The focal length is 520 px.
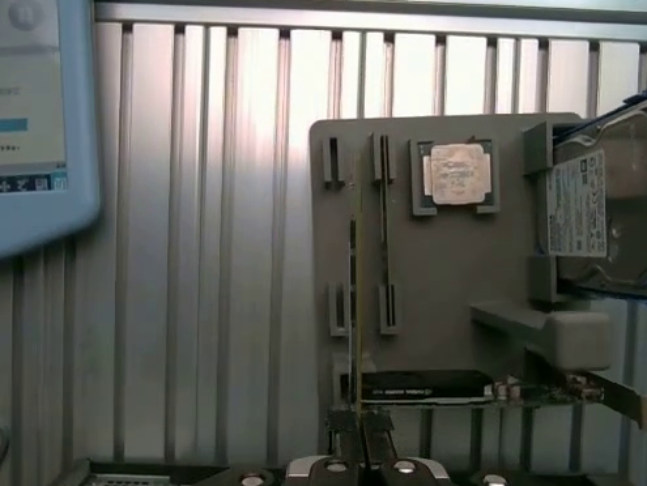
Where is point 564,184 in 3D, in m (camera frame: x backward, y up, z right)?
(-0.341, 0.038, 0.159)

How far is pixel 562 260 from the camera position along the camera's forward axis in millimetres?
346

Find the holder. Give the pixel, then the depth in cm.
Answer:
[454, 288], 38.8 cm

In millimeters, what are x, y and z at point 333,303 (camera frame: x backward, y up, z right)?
(-372, -44, 8)

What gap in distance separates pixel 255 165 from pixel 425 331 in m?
0.180

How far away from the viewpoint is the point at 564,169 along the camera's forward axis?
0.341 metres

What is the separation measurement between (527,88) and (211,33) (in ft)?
0.810

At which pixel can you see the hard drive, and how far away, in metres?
(620, 203), 0.280 metres

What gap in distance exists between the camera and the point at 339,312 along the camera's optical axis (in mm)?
369

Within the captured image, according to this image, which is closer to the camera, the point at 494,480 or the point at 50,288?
the point at 494,480

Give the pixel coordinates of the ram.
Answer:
[356,314]

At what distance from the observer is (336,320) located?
36.7 centimetres

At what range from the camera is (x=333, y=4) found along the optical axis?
1.314ft

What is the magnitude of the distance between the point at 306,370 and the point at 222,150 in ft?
0.588

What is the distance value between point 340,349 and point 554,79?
26.6 centimetres

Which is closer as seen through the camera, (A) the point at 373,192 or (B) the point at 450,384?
(B) the point at 450,384

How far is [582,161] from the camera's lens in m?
0.318

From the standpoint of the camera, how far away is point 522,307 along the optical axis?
385 millimetres

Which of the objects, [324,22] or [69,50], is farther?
[324,22]

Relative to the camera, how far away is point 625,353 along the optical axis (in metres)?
0.399

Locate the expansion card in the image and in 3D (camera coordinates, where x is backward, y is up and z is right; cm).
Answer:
(482, 391), at (-31.6, -9.2, 9.9)

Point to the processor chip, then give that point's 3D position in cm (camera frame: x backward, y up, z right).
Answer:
(456, 177), at (-37.6, 4.8, 9.7)
